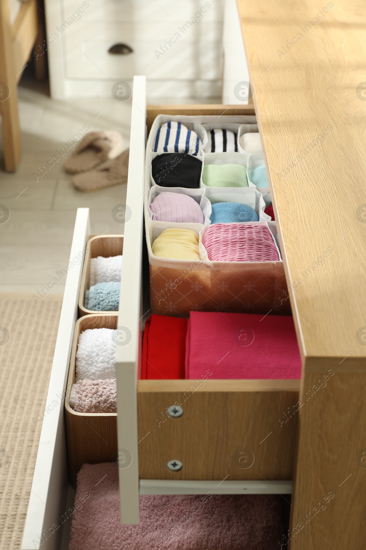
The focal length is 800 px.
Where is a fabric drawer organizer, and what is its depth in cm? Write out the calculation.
Location: (202, 271)
Opposite edges: (195, 116), (222, 309)
Size in pixels = √((222 − 195)² + (309 − 116)²) = 195 px
Actual size ≈ 23.3 cm
Distance from the camera = focal length × actual size ÷ size in pixels = 800 × 23.3 ÷ 195 = 95.6 cm
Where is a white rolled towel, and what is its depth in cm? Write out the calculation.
Location: (96, 355)
Opposite edges: (91, 379), (100, 328)
Size in pixels = √((100 − 91)² + (379 − 328)²) = 52 px
Actual size ≈ 6.7 cm
Distance from the camera = focal length × actual size ÷ size in pixels = 800 × 6.7 ÷ 52 = 103.1 cm
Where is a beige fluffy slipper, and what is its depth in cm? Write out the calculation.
Location: (94, 151)
Opposite edges: (65, 169), (120, 135)
Size in pixels = √((120 − 65)² + (169 − 135)²) = 65 px
Actual size ≈ 15.0 cm
Distance from the camera = focal length × actual size ÷ size in pixels = 800 × 15.0 ÷ 65 = 184.6 cm
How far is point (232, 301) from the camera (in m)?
0.955
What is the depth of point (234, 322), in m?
0.926
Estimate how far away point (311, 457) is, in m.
0.755
